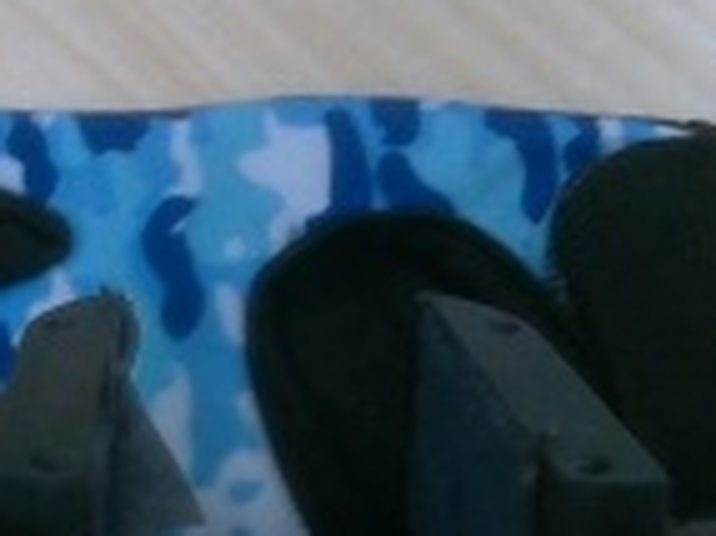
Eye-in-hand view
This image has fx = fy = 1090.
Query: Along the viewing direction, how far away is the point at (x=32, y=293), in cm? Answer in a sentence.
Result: Looking through the camera, the point at (x=32, y=293) is about 11.6 cm away.
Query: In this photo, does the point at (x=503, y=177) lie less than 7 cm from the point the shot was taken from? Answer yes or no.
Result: no
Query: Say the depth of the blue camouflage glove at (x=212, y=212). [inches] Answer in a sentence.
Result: From the viewpoint of this photo, the blue camouflage glove at (x=212, y=212) is 4.7 in away.
